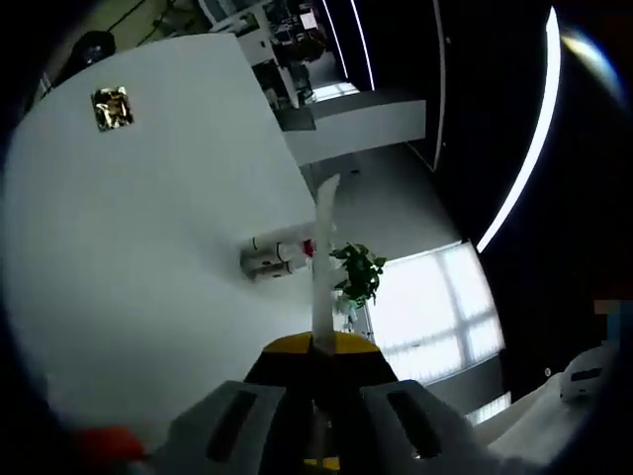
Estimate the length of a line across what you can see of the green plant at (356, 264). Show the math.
Real size ≈ 35.7 cm
Opposite edges: (347, 297), (362, 245)
Apparent size = √((362 - 347)² + (297 - 245)²) = 54 px
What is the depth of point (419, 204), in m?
2.975
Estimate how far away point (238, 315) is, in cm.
32.0
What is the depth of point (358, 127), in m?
2.604
